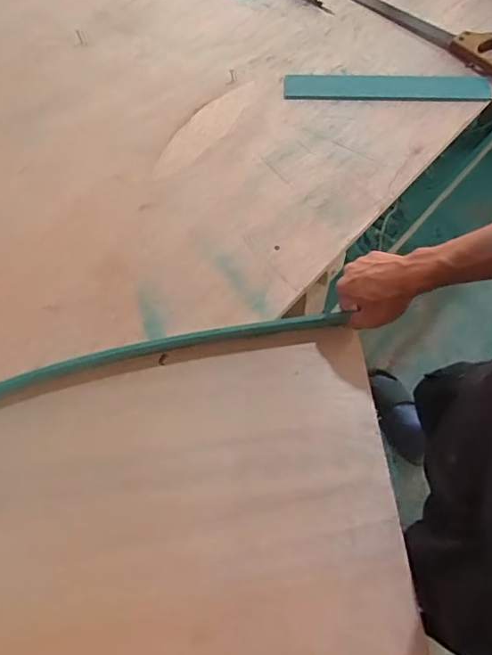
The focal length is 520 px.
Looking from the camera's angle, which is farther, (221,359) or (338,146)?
(338,146)

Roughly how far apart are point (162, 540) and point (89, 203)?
1.570 feet

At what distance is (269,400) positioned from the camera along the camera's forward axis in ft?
2.245

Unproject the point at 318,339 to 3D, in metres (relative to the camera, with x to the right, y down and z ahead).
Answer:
(0.097, 0.012, 0.699)

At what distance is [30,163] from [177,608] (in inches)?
25.31

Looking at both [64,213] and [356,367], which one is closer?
[356,367]

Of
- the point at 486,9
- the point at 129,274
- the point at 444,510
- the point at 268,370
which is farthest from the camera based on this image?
the point at 486,9

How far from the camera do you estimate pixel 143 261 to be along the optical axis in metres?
0.774

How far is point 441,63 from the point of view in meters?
0.850

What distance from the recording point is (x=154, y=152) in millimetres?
841

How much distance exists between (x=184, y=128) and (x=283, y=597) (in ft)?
2.198

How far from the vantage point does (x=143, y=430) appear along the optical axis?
67.0cm

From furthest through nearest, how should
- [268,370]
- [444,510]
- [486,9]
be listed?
[486,9] > [268,370] > [444,510]

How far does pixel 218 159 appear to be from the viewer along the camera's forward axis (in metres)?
0.811

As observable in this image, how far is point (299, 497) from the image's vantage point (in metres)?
0.652

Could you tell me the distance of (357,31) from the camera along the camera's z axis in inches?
34.94

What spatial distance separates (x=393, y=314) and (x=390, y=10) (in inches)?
25.78

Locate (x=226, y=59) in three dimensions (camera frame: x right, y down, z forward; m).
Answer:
(-0.036, -0.491, 0.892)

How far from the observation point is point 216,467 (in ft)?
2.169

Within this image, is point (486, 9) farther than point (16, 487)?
Yes

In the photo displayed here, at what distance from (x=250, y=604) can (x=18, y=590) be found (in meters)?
0.249

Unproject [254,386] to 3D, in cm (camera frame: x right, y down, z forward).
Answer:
(1.2, 6.9, 68.9)

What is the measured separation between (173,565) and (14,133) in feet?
2.221
